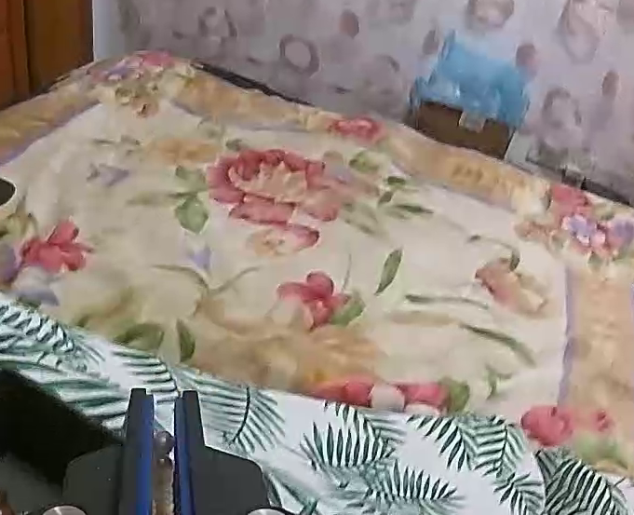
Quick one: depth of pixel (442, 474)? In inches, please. 20.0 in
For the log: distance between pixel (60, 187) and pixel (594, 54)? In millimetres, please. 1650 mm
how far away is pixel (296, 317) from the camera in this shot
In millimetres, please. 768 mm
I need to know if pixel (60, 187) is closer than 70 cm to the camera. No
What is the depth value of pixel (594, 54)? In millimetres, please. 1646 mm
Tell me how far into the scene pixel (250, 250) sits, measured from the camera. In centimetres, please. 87.4 cm
